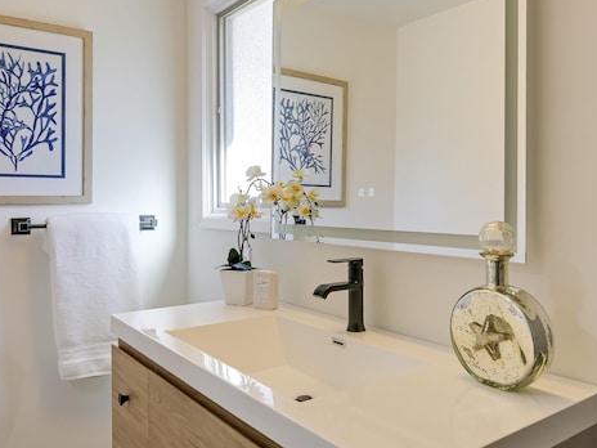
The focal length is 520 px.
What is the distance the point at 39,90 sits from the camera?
200cm

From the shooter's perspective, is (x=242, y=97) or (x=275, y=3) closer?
(x=275, y=3)

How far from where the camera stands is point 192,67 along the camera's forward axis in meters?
2.28

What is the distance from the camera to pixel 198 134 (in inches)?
87.9

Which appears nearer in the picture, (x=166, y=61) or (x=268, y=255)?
(x=268, y=255)

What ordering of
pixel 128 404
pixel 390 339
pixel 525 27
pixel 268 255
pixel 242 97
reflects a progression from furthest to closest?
pixel 242 97
pixel 268 255
pixel 128 404
pixel 390 339
pixel 525 27

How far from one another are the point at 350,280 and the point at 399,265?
0.13 m

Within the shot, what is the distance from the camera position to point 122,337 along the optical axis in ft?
4.85

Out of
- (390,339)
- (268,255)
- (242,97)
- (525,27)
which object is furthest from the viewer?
(242,97)

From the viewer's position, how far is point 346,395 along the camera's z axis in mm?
866

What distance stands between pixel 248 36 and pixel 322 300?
3.79 feet

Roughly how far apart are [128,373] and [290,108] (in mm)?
897

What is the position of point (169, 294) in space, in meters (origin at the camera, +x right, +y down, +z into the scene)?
(-0.56, 0.31, 2.34)

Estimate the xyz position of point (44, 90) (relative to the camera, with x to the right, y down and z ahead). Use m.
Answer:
(-0.95, -0.50, 2.01)

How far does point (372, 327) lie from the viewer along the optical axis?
4.40 feet

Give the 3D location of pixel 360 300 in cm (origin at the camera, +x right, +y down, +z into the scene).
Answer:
(16, 19, 129)

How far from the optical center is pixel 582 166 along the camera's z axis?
886 mm

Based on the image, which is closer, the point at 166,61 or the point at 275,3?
the point at 275,3

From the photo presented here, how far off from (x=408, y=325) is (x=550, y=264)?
1.31 feet

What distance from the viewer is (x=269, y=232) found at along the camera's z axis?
1.77 m

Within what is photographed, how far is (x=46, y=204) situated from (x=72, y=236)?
176 millimetres

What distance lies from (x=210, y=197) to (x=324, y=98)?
2.90 ft

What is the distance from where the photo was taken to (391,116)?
1.26 m
